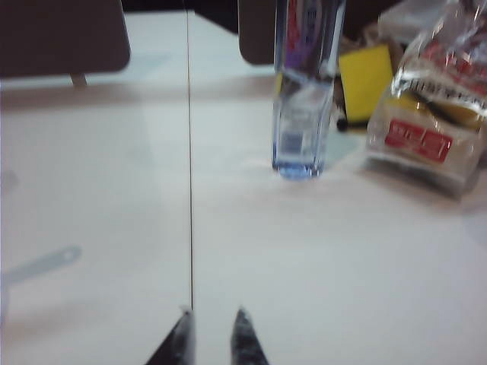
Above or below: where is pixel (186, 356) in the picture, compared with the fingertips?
below
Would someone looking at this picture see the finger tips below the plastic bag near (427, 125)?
yes
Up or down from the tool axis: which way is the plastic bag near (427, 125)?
down
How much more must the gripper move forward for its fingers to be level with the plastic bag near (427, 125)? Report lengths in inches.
10.9
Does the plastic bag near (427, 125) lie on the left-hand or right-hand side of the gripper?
right
